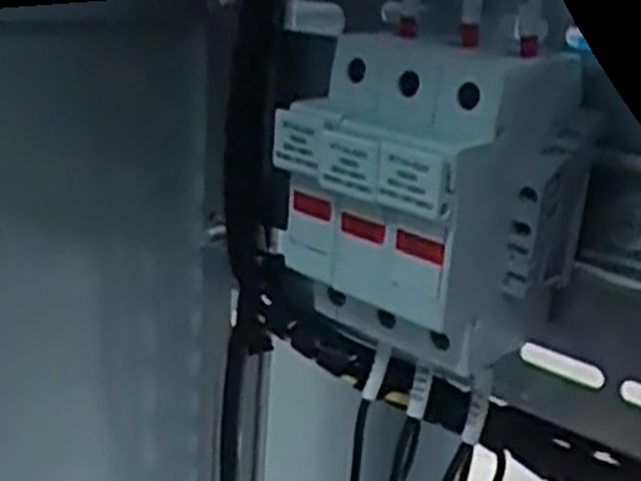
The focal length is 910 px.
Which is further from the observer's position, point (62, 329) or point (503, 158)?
point (62, 329)

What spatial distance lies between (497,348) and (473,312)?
20 mm

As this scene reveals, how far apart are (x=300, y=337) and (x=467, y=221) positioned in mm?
121

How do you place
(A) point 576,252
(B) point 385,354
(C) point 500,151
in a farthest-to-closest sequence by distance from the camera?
(B) point 385,354 → (A) point 576,252 → (C) point 500,151

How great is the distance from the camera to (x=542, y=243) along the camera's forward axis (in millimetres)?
230

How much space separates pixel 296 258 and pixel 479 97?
69 millimetres

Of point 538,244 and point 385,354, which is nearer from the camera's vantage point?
point 538,244

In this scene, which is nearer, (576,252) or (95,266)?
(576,252)

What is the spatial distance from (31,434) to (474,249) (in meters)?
0.25

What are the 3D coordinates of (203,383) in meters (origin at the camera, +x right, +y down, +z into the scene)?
(-0.051, 0.062, 0.391)

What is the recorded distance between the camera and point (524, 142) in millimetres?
224

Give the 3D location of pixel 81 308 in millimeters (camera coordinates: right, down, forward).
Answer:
(-101, 29, 380)

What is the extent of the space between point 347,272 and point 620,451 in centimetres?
9.3

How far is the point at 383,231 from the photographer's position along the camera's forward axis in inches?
8.86

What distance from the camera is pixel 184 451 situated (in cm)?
40.9

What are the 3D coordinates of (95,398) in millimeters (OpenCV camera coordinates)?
(-100, 70, 399)

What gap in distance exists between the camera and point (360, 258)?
0.23 metres

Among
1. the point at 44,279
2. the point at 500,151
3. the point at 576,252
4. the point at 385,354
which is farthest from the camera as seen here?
the point at 44,279

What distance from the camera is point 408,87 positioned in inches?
9.01

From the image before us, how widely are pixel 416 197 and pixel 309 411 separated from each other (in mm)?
271

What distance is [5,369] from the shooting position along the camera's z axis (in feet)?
1.19

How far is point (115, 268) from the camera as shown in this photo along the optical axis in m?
0.39

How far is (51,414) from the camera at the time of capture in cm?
39.1
